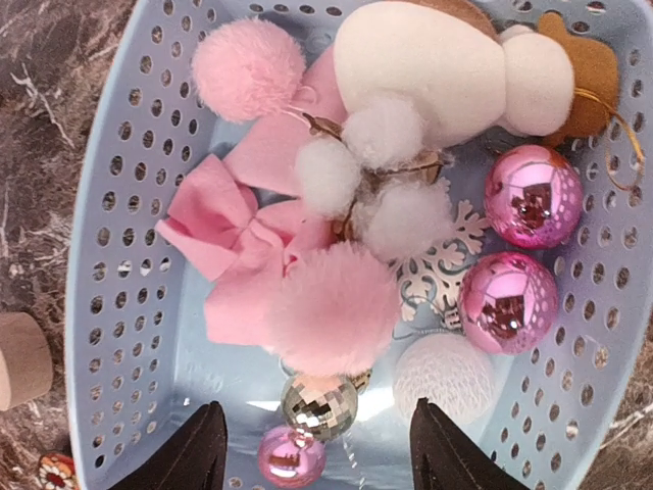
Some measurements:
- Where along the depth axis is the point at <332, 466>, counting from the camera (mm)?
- about 183mm
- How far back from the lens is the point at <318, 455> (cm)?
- about 15.5cm
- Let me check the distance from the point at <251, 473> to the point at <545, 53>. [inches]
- about 10.0in
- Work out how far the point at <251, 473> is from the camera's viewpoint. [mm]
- about 172mm
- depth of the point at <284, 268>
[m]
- about 0.159m
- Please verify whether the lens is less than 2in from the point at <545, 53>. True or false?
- false
